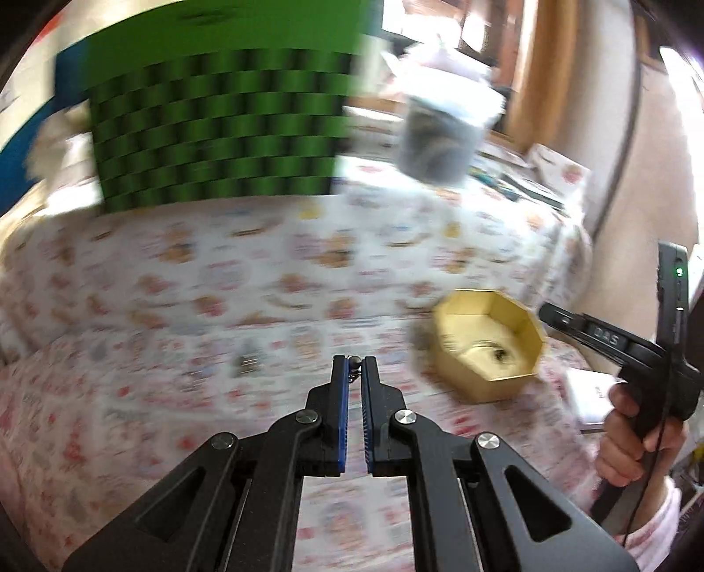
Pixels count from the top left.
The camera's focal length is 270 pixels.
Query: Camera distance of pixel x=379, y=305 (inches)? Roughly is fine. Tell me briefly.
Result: Its depth is about 11 inches.
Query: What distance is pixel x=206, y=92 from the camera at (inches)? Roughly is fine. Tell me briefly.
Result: Pixel x=206, y=92 sits about 4 inches away.
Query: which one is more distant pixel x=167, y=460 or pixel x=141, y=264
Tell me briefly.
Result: It's pixel x=141, y=264.
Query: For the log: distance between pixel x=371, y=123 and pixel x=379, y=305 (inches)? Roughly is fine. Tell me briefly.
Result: It's about 8 inches.
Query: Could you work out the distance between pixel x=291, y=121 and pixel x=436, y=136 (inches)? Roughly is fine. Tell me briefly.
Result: Looks like 5 inches.
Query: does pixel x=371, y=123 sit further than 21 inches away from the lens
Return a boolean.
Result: False
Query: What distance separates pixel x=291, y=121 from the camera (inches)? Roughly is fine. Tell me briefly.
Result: Depth: 5 inches.
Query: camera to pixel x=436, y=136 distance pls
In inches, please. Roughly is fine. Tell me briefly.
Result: 7 inches from the camera.
